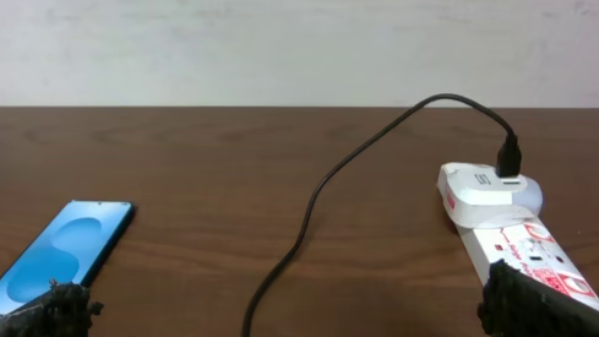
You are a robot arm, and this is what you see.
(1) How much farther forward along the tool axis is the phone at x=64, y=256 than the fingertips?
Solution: Something like 20.4 cm.
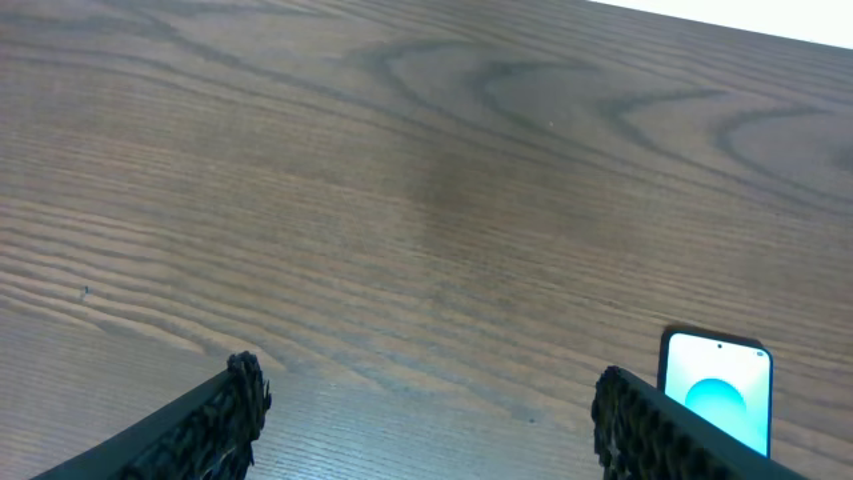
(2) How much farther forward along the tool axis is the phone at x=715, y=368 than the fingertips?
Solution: Something like 16.0 cm.
